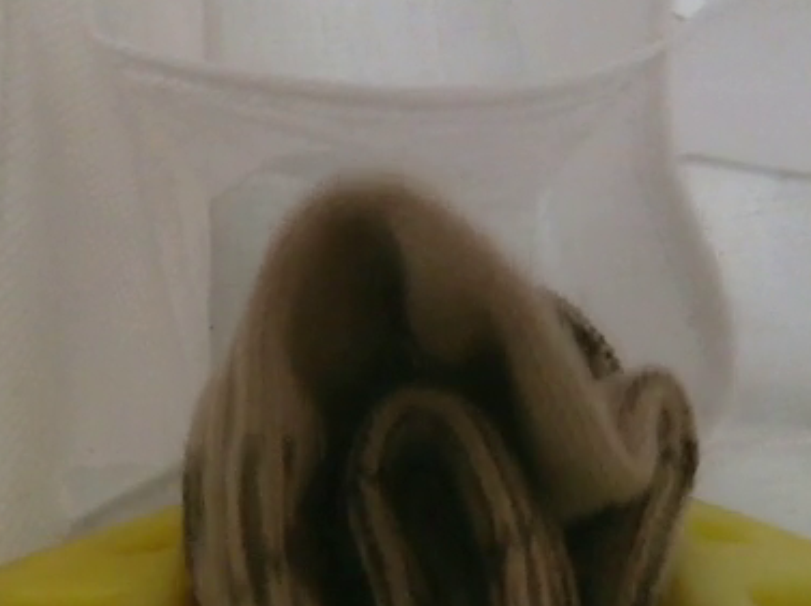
Aligning with the brown-and-tan sock located at 431,445. Lateral correction? Vertical correction? Answer in inches.
Left by 0.0 inches, up by 0.8 inches
So how far away from us is the brown-and-tan sock located at 431,445 in this picture? Answer in inches.
Around 3.0 inches
